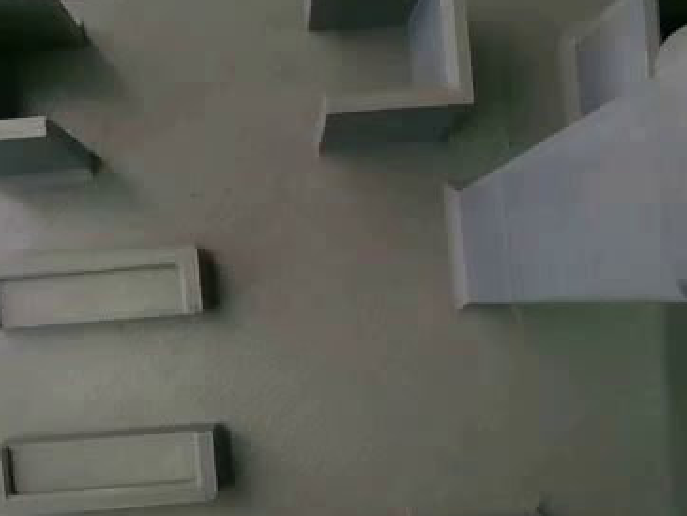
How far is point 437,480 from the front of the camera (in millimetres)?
202

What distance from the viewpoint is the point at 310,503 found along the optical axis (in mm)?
199

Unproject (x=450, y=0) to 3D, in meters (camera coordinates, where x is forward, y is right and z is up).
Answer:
(0.171, 0.023, 0.056)

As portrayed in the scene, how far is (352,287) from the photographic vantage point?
203 millimetres

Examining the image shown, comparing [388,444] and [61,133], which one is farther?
[388,444]

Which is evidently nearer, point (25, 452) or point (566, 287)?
point (566, 287)

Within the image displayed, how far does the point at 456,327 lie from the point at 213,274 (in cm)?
6.7

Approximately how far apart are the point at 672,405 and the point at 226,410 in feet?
0.401

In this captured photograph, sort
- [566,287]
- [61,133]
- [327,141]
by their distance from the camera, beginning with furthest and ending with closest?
[327,141] > [61,133] > [566,287]

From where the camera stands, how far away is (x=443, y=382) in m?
0.204

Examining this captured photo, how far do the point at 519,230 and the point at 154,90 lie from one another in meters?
0.107

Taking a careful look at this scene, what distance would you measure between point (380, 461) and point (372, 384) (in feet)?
0.070

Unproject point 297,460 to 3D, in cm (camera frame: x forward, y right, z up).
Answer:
(19.9, -1.3, -5.4)

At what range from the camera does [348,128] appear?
182mm

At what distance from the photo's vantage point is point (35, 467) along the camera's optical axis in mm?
184

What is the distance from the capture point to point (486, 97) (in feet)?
0.684

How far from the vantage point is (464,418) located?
0.204m

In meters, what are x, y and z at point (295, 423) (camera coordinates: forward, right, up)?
(0.199, -0.013, -0.045)

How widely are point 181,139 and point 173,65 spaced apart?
0.020m

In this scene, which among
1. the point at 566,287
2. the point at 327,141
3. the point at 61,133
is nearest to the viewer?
the point at 566,287

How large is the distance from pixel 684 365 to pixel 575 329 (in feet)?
0.105

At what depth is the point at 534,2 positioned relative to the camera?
0.211 meters

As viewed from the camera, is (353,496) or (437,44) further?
(353,496)
